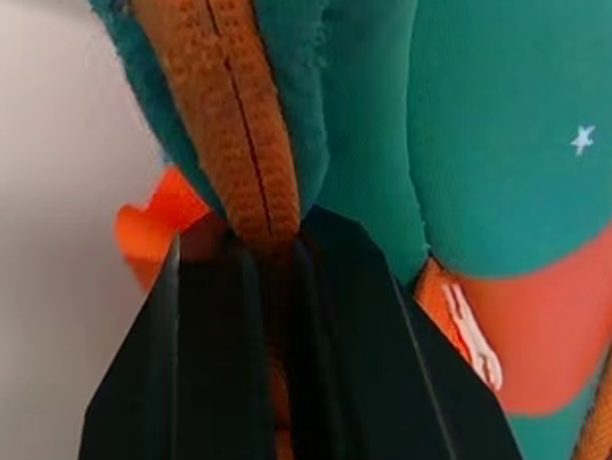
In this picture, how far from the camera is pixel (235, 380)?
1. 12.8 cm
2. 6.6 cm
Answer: 2
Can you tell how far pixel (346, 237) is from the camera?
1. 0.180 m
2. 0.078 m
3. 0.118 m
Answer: 2
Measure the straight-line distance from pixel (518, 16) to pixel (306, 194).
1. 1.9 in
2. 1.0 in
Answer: 1
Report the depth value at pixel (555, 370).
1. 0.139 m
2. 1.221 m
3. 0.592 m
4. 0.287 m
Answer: 1
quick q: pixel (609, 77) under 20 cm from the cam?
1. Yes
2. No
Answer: 1
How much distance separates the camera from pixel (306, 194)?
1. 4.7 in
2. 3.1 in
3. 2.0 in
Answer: 2
